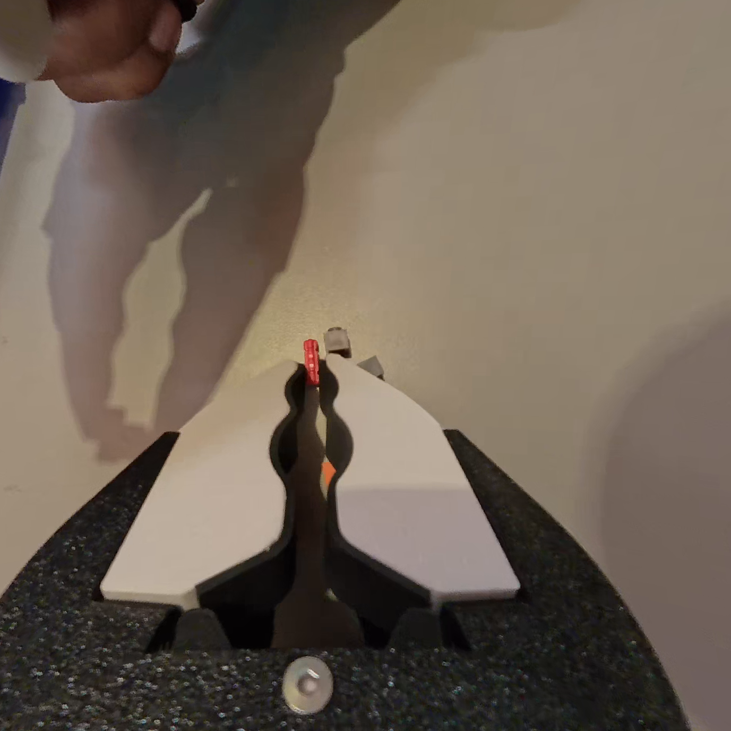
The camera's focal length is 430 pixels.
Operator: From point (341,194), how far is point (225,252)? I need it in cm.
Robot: It comes to 4.8cm.
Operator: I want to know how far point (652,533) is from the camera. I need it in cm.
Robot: Somewhere near 13.8cm.
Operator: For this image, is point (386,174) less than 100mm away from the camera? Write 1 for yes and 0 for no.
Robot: 0
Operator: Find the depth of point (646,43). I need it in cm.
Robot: Somewhere near 17.8cm.
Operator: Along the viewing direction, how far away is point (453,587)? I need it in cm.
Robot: 6.4cm from the camera.
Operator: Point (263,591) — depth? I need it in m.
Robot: Maybe 0.068m.
